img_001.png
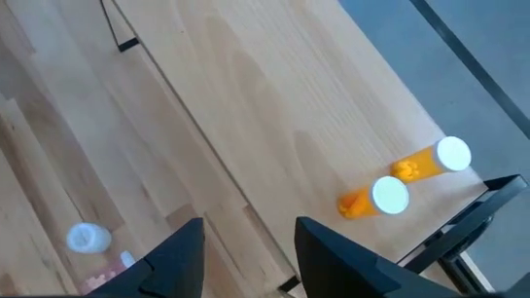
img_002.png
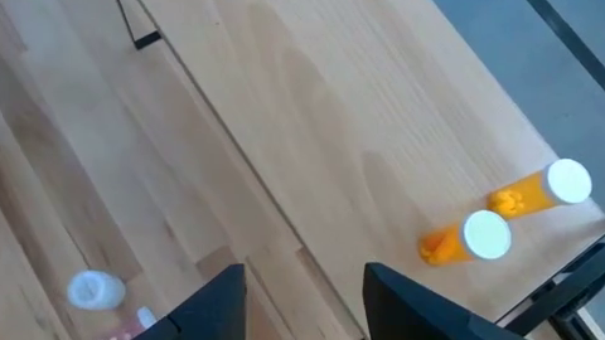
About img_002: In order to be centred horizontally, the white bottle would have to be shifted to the right.
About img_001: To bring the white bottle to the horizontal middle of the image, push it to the right.
